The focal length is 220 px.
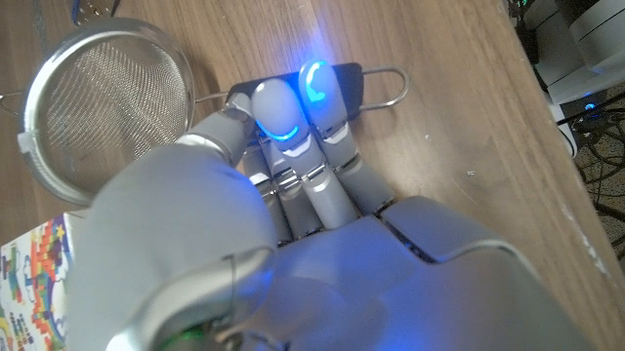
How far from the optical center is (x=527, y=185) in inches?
5.12

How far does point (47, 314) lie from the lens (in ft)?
0.47

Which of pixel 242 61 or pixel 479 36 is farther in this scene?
pixel 242 61

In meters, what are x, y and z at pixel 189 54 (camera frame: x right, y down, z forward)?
(-0.119, -0.118, 0.221)

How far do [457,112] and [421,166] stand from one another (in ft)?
0.12

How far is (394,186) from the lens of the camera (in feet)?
0.51

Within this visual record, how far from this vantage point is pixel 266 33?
191mm

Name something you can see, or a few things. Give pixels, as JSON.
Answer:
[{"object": "mesh bowl", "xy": [107, 97]}, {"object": "black handle", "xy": [341, 83]}]

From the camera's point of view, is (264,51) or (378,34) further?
(264,51)

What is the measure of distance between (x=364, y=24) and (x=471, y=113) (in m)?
0.09

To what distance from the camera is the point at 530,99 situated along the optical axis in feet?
0.43

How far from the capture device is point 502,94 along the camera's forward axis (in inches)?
5.29

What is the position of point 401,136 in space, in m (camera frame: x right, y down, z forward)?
(0.066, -0.028, 0.153)

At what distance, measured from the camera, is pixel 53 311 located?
14.3cm

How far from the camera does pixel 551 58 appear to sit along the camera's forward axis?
0.55 m

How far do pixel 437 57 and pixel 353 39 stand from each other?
60mm

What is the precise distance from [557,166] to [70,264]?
0.30 m
